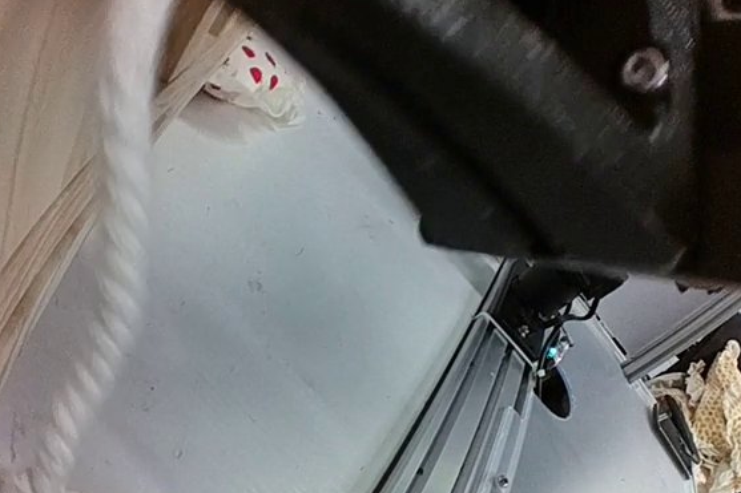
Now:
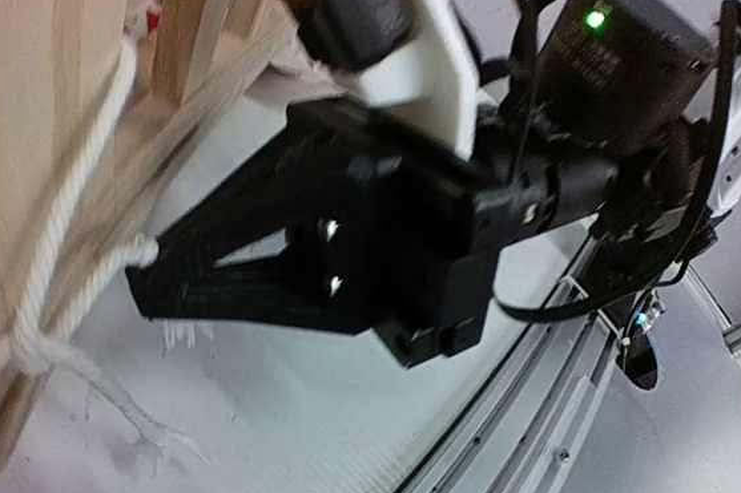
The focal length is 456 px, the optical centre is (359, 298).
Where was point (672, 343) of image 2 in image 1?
[579, 375]
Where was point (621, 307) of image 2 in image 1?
[534, 342]
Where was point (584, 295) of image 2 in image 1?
[500, 330]
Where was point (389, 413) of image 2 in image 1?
[335, 448]
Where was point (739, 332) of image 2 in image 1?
[635, 364]
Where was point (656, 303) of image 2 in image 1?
[564, 337]
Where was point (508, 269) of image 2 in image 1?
[430, 304]
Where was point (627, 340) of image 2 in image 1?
[542, 372]
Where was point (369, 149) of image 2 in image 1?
moved
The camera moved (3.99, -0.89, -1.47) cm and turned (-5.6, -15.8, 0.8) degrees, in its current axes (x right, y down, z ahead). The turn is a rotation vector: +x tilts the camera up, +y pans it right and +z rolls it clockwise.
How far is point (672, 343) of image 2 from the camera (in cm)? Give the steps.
In image 1: (579, 375)
Lens distortion: too large to triangulate
Depth ≈ 44.7 cm
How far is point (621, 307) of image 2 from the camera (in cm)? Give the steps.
In image 1: (534, 342)
Lens distortion: too large to triangulate
Depth ≈ 40.7 cm
